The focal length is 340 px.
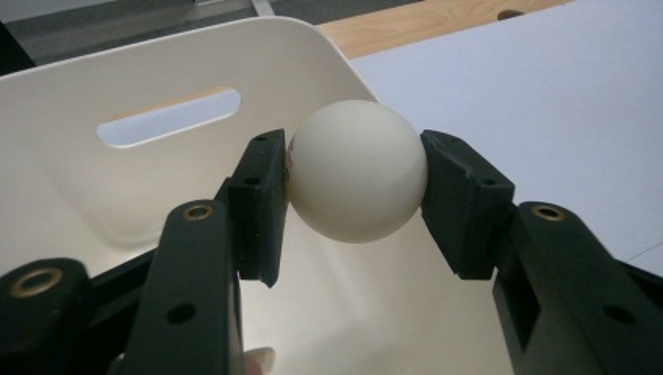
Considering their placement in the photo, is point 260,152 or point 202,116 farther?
point 202,116

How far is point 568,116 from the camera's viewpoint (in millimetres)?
350

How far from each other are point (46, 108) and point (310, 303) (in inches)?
7.41

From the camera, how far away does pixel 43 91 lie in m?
0.16

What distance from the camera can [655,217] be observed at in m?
0.29

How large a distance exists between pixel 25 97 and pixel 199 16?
1.57 m

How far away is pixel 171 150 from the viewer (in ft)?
0.71

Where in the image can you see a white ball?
(357, 169)

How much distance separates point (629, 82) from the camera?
38.3 cm

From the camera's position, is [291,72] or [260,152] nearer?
[260,152]

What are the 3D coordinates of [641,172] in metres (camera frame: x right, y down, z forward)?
(0.295, -0.014, 0.317)

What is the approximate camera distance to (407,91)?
358 mm

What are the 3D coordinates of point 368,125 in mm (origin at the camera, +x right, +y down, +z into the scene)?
(12, -19, 103)

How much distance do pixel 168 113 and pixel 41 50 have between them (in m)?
1.47

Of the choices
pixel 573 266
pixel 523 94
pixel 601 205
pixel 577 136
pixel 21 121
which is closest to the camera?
pixel 573 266

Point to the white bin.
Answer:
[94,180]

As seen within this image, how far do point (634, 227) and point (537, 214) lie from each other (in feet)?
0.99

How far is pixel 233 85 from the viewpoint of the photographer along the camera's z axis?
199 mm

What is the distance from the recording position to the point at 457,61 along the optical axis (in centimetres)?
38.6
